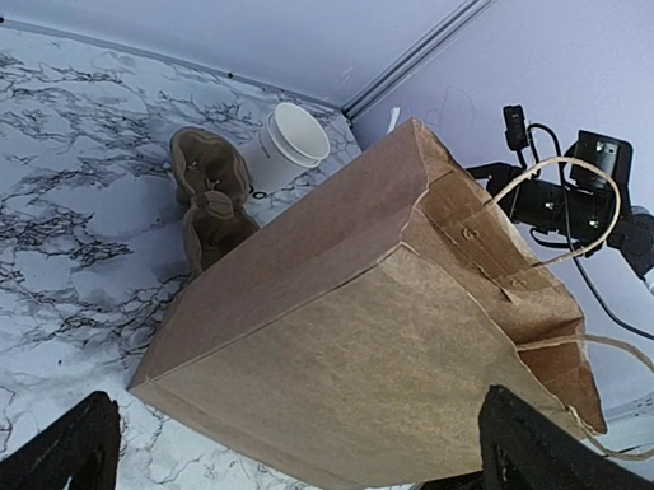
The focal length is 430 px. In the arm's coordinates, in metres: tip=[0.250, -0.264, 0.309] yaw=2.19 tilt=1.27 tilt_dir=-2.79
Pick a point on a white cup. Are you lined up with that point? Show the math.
White cup: pixel (290, 145)
Spot straight below the gripper: (57, 456)
Error right in the picture ≈ 0.139 m
Error up in the picture ≈ 0.352 m
Picture right, in the arm's axes = (cos(yaw), sin(yaw)) = (cos(2.19), sin(2.19)) = (-0.580, 0.814)
Picture up, in the arm's axes = (-sin(yaw), cos(yaw)) = (-0.814, -0.580)
Move = error right × picture right + error up × picture up = 0.139 × (-0.580, 0.814) + 0.352 × (-0.814, -0.580) = (-0.367, -0.091) m
Target = tip + move = (0.250, -0.264) + (-0.367, -0.091) = (-0.117, -0.355) m
Distance to move = √((-0.367)² + (-0.091)²) = 0.378 m
Lined up (within 0.02 m)? 0.378 ≥ 0.02, so no
